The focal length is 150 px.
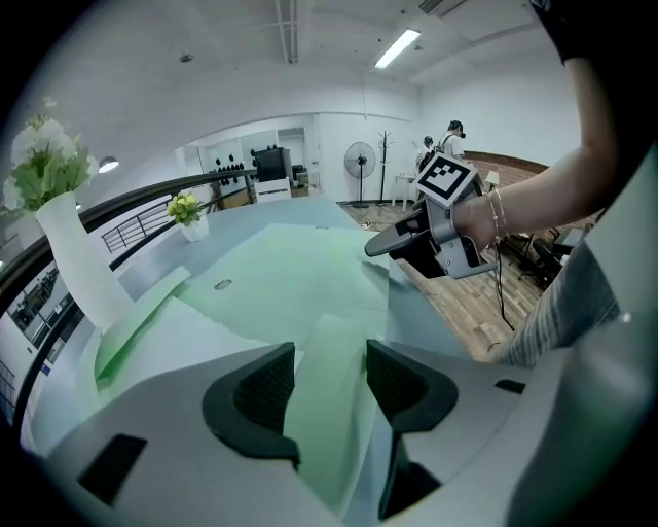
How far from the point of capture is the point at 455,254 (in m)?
0.161

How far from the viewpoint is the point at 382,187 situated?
356.1cm

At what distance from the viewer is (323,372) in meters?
0.113

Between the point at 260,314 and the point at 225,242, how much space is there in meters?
0.295

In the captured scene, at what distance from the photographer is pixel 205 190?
2.727 m

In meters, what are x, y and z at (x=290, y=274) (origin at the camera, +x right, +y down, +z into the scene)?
(-0.059, 0.011, 0.235)

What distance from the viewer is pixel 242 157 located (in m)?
4.046

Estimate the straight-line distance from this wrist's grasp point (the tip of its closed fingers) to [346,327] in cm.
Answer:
4.5

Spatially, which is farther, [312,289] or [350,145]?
[350,145]

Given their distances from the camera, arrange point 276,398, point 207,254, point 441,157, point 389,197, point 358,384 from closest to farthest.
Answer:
point 276,398
point 358,384
point 441,157
point 207,254
point 389,197

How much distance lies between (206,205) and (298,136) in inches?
184.34

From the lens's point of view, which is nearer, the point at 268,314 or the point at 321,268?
the point at 268,314

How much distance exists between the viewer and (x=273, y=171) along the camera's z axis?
1.732 metres

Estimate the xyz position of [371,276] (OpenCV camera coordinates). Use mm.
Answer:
(62, 14, 223)

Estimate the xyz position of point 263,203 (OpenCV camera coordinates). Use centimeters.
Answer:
(-35.2, -34.4, 76.9)

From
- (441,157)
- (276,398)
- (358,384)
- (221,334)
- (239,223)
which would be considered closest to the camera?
(276,398)

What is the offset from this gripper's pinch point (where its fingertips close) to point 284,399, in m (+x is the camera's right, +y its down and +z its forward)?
(-0.034, 0.023, -0.039)

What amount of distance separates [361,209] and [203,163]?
5.229 m

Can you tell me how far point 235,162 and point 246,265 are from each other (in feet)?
19.333

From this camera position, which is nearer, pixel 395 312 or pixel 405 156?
pixel 395 312

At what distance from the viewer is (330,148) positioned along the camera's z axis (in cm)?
303.6

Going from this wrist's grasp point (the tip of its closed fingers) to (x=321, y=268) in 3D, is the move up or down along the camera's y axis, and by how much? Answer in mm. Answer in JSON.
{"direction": "up", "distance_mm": 52}

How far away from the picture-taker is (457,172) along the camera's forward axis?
14.4cm

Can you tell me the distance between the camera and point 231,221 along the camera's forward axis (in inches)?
20.97

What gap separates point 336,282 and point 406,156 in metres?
4.463

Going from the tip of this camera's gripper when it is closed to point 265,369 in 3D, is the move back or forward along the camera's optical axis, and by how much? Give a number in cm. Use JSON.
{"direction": "back", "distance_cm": 4.9}

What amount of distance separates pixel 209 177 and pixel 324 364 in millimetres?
1475
